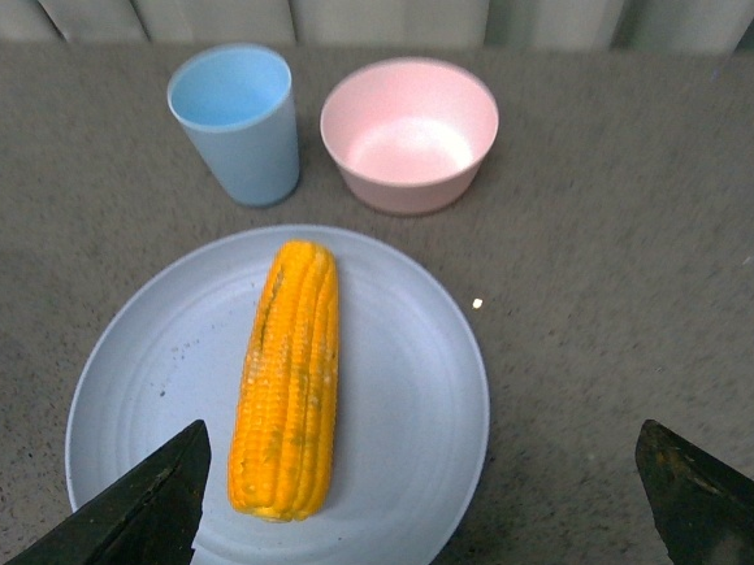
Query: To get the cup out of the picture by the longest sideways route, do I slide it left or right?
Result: right
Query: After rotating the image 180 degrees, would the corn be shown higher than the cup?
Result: yes
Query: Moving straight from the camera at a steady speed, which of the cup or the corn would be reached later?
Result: the cup
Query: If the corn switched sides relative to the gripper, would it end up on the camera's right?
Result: yes
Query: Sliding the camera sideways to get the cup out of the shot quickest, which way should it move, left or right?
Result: right
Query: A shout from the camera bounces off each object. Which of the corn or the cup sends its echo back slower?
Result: the cup
